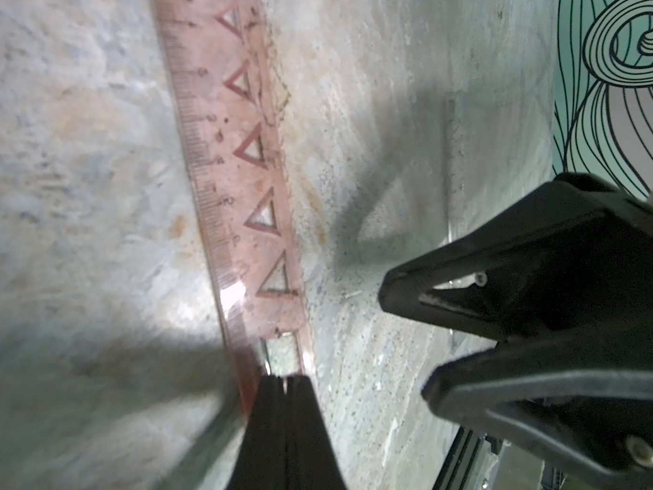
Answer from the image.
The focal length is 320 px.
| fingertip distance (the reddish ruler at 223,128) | 7.4 centimetres. |
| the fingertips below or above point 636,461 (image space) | Above. |
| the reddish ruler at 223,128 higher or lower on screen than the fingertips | Higher. |
